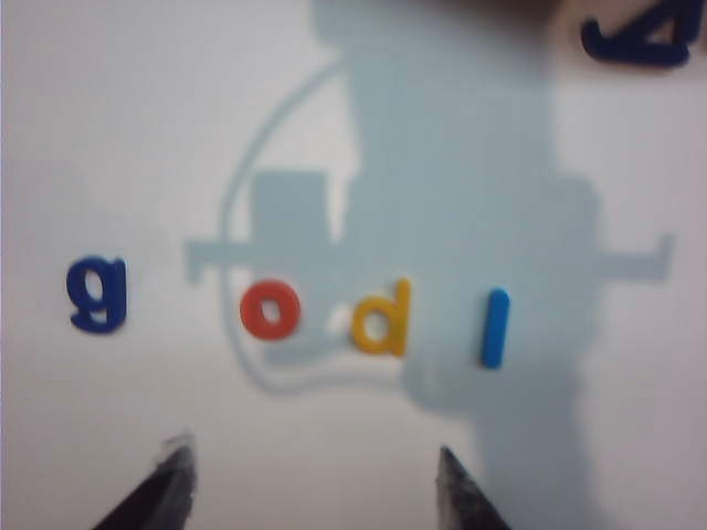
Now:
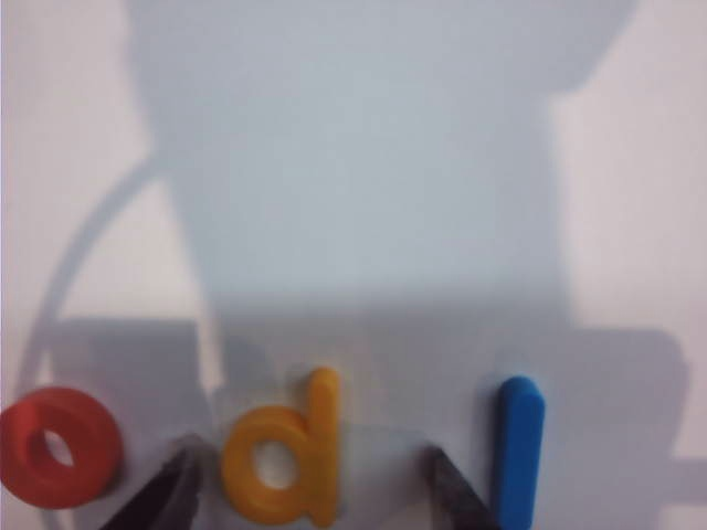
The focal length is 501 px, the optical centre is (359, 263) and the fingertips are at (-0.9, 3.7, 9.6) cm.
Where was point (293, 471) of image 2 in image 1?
[386, 330]
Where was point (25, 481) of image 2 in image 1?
[254, 325]
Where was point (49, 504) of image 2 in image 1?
[264, 337]
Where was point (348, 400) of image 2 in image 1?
[415, 295]
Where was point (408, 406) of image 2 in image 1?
[443, 300]
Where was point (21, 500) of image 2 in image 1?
[250, 334]
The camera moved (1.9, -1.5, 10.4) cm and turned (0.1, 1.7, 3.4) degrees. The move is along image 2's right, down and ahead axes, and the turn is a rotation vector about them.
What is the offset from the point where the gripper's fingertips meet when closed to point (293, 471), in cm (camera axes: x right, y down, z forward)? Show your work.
In image 1: (386, 330)
Lens distortion: small
Without the rotation = (386, 330) rotated by (-0.1, -1.7, -3.4) degrees = (375, 330)
Shift in y = 330 - 471 = -141 px
Pixels from centre = 330 - 263 = 67 px
Depth = (focal length · move down - pixels from centre · move ahead) / shift = (501 · (-1.5) - 67 · 10.4) / (-141) = (-751.5 - 696.8) / (-141) = -1448.3 / (-141) = 10.3 cm
Right of the camera = (x - centre x) · depth / focal length = (293 - 359) · 10.3 / 501 = -1.4 cm
Down from the camera = (y - centre y) · depth / focal length = (471 - 263) · 10.3 / 501 = 4.3 cm
From the fingertips = (right, down, depth) - fingertips = (-1.4, 4.3, 10.3) - (-0.9, 3.7, 9.6) = (-0.5, 0.6, 0.7) cm
Between the fingers? yes
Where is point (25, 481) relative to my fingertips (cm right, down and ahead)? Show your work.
In image 1: (254, 325)
Lens distortion: small
Without the rotation = (254, 325) rotated by (-0.1, -1.7, -3.4) degrees = (242, 333)
Shift in x = 242 - 25 = 217 px
Pixels from centre = 242 - 359 = -117 px
Depth = (focal length · move right - pixels from centre · move ahead) / shift = (501 · 1.9 - (-117) · 10.4) / 217 = (951.9 - (-1216.8)) / 217 = 2168.7 / 217 = 10.0 cm
Right of the camera = (x - centre x) · depth / focal length = (25 - 359) · 10.0 / 501 = -6.7 cm
Down from the camera = (y - centre y) · depth / focal length = (481 - 263) · 10.0 / 501 = 4.4 cm
From the fingertips = (right, down, depth) - fingertips = (-6.7, 4.4, 10.0) - (-0.9, 3.7, 9.6) = (-5.8, 0.7, 0.4) cm
Between the fingers? no
